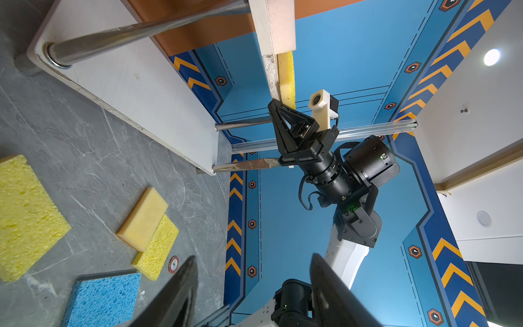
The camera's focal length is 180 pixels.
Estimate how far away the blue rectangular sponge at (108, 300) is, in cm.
31.9
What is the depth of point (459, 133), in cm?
185.9
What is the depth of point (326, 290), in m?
0.076
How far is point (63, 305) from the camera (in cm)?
27.7
